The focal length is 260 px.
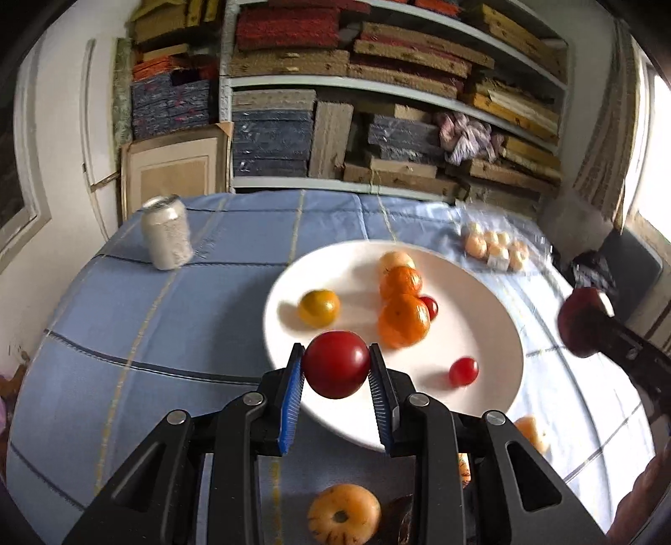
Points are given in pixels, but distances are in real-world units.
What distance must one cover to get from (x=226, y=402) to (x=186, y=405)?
0.120ft

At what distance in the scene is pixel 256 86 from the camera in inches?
35.39

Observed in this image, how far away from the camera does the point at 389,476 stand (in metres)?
0.149

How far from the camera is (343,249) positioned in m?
0.308

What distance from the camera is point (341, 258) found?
0.305 m

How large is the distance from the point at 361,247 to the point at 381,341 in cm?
12.6

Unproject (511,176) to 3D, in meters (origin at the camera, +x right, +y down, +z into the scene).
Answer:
(0.912, -0.569, 1.038)

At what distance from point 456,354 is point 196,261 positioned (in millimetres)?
338

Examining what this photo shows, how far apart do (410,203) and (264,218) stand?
29.8 centimetres

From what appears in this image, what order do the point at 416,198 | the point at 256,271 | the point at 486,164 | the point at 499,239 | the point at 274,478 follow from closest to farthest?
the point at 274,478
the point at 256,271
the point at 499,239
the point at 486,164
the point at 416,198

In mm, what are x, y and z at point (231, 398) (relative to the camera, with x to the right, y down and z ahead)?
(-87, 93, 185)

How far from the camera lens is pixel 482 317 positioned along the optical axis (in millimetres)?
263

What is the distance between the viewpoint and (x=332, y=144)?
43.94 inches

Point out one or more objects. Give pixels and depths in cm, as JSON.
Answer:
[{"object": "blue tablecloth", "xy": [167, 319], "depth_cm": 23.4}, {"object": "red tomato", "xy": [336, 363], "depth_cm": 10.4}, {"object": "yellow tomato", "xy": [318, 308], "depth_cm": 22.4}, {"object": "white plate", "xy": [495, 335], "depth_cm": 23.9}]

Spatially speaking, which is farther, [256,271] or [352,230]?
[352,230]

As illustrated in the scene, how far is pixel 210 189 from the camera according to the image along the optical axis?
3.394ft

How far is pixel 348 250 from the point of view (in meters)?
0.310

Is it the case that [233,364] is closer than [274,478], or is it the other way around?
[274,478]
